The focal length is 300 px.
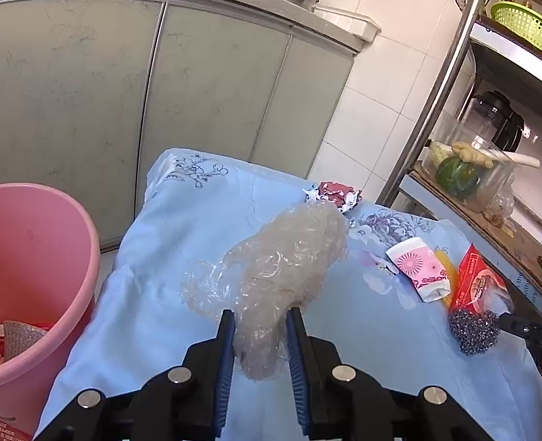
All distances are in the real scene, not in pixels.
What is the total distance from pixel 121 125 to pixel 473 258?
71.1 cm

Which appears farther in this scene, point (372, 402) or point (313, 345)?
point (313, 345)

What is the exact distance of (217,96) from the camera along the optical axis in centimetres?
74.0

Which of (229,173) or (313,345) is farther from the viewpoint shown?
(229,173)

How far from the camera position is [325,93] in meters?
1.035

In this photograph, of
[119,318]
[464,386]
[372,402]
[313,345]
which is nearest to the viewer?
[372,402]

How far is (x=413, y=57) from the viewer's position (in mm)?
864

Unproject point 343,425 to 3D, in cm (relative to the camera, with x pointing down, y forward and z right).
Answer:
(5.0, 6.0, 1.9)

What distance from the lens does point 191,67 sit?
634mm

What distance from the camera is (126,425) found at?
0.057 metres

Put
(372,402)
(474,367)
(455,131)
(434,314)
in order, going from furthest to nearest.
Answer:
(455,131) > (434,314) > (474,367) > (372,402)

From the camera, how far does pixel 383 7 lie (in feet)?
2.836

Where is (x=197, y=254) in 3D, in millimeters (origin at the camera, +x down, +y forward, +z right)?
(30, 261, -65)

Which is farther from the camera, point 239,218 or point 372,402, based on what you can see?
point 239,218

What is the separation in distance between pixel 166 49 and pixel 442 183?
669 millimetres

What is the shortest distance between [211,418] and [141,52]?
0.670 metres

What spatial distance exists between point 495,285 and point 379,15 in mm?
1050

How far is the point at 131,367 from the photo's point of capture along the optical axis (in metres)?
0.154

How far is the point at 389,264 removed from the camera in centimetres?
35.2

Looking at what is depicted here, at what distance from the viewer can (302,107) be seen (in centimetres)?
100.6

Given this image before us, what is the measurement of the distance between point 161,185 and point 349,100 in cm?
99.0

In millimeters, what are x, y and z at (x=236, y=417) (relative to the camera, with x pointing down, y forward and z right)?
(120, 154, -20)

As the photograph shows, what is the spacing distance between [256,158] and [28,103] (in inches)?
28.97
